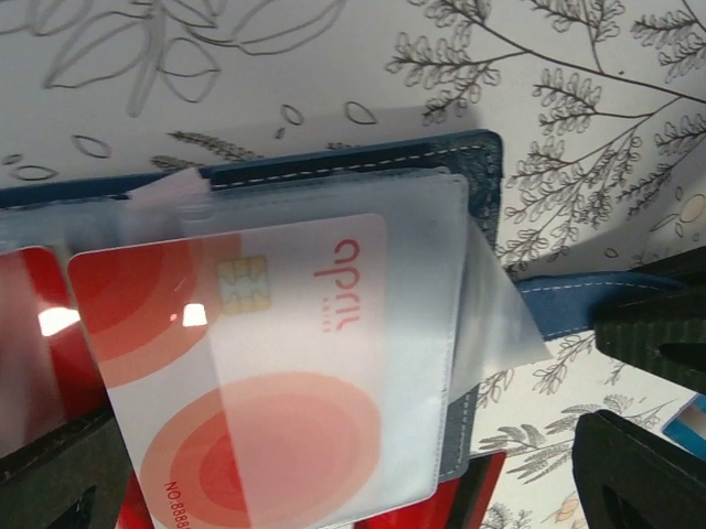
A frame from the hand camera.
Operator: What's nearer the camera in this picture, the spot at pixel column 329, row 269 or the spot at pixel column 609, row 365? Return JSON.
Robot: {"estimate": "spot at pixel column 329, row 269"}
Operator: Estimate depth: the spot at pixel column 455, row 130. In mm, please. Return JSON.
Robot: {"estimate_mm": 99}
Operator: What depth would a depth sensor at the camera report for the spot at pixel column 203, row 303 (mm)? Return JSON.
Robot: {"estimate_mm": 83}
Operator: How far is the spot at pixel column 617, row 435 from me, looking through this camera (mm)? Return JSON.
Robot: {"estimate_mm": 80}
Operator: Depth reading at the spot at pixel column 266, row 76 (mm)? Return JSON.
Robot: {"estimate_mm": 82}
Operator: Depth to the spot at pixel column 431, row 153, please. In mm, please. Return JSON.
Robot: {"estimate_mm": 99}
Operator: Measure the spot at pixel column 617, row 435 to the spot at pixel column 455, row 130, straight line. In mm, please. Return JSON.
Robot: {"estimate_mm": 64}
